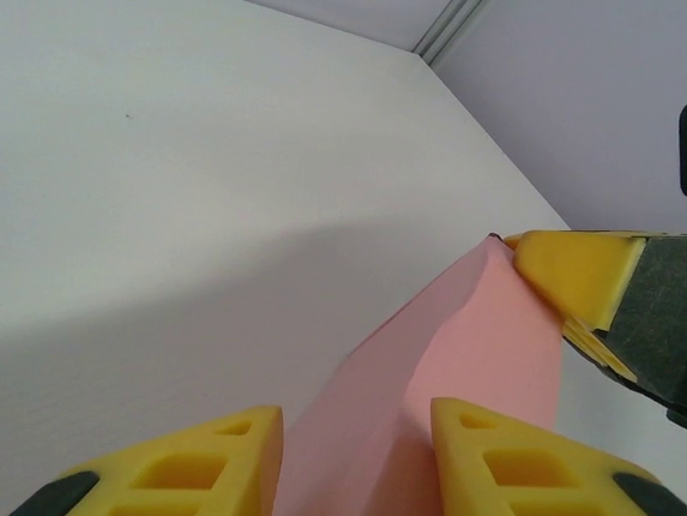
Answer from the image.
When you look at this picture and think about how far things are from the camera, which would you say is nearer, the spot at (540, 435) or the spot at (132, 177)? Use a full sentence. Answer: Weighing the spot at (540, 435) against the spot at (132, 177) for camera distance, the nearer is the spot at (540, 435).
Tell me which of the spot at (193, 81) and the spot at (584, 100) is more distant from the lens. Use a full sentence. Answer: Of the spot at (193, 81) and the spot at (584, 100), the camera is farther from the spot at (584, 100).
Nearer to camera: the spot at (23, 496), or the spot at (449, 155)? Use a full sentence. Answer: Of the spot at (23, 496) and the spot at (449, 155), nearest the camera position is the spot at (23, 496).
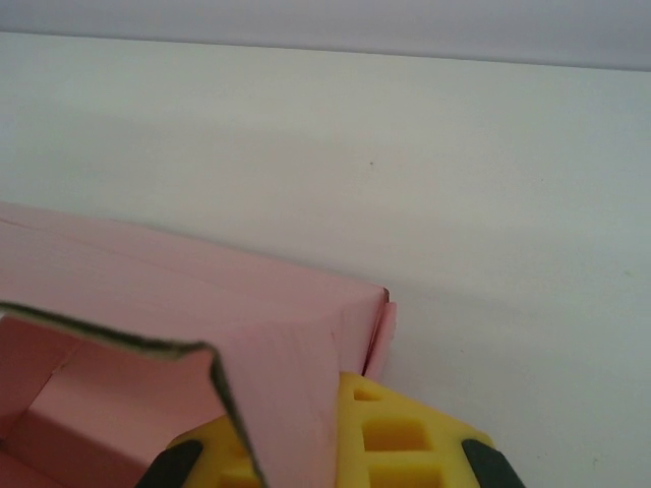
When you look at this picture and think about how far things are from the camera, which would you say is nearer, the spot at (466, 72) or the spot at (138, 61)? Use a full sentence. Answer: Weighing the spot at (466, 72) against the spot at (138, 61) for camera distance, the nearer is the spot at (466, 72).
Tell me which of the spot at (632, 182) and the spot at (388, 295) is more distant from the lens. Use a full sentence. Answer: Of the spot at (632, 182) and the spot at (388, 295), the camera is farther from the spot at (632, 182).
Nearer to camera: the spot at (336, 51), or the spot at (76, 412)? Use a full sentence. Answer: Of the spot at (336, 51) and the spot at (76, 412), nearest the camera position is the spot at (76, 412).
